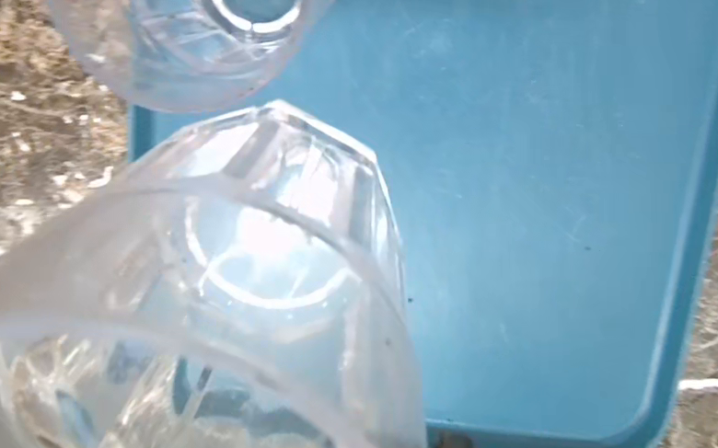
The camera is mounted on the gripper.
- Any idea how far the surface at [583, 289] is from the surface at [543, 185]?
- 5.4 cm
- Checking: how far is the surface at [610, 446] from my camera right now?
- 32.8 cm
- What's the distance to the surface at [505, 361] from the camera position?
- 31.8 cm
